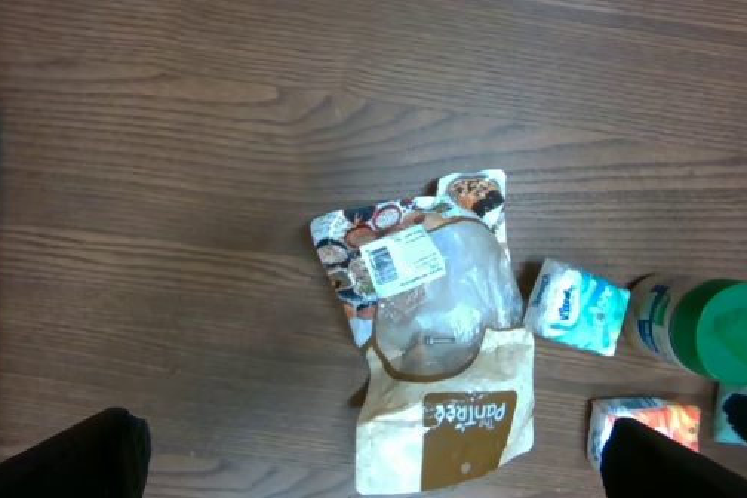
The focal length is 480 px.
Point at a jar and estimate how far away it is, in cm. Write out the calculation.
Location: (715, 325)
Opposite edges: (703, 375), (719, 278)
Size in the image = √((719 - 703)² + (375 - 278)²) = 98 px
True size ≈ 6.2 cm
Depth = focal length · true size / size in the image = 480 · 6.2 / 98 = 30.4 cm
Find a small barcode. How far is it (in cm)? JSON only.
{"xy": [386, 273], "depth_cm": 31.6}
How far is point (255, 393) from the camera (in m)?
0.367
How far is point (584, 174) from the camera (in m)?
0.370
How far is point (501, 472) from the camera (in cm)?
38.0
